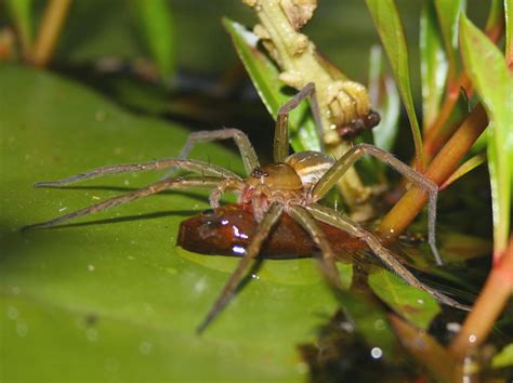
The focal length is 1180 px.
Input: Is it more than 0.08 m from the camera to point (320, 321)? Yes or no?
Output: Yes
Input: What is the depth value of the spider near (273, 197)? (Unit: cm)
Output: 16.5 cm
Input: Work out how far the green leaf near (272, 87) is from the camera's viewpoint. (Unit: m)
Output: 0.177 m
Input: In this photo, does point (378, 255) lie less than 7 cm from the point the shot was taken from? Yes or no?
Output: No
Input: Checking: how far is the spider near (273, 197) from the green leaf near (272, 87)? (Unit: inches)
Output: 0.8 in
